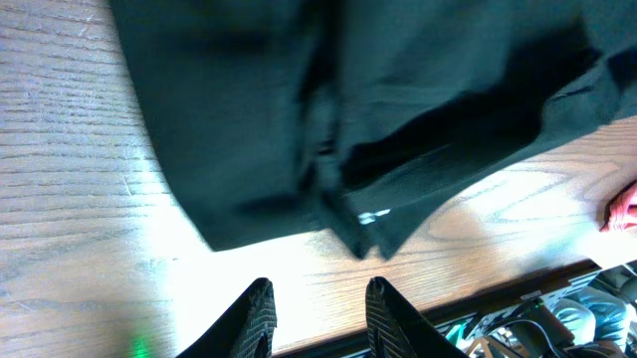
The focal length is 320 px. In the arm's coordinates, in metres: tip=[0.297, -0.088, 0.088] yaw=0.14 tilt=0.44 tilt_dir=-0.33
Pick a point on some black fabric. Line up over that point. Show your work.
Black fabric: pixel (334, 109)
Going straight down, the gripper lands at: (247, 137)
Error right in the picture: about 0.047 m
Error up in the picture: about 0.010 m
Picture right, in the arm's axes = (cos(yaw), sin(yaw)) = (cos(0.14), sin(0.14)) = (0.990, 0.140)
Picture up, in the arm's axes = (-sin(yaw), cos(yaw)) = (-0.140, 0.990)
Move = error right * picture right + error up * picture up = 0.047 * (0.990, 0.140) + 0.010 * (-0.140, 0.990) = (0.045, 0.016) m
Target = tip + move = (0.297, -0.088) + (0.045, 0.016) = (0.342, -0.072) m
Distance to move = sqrt(0.045^2 + 0.016^2) = 0.048 m
Lined up already (within 0.02 m)? 0.048 >= 0.02, so no
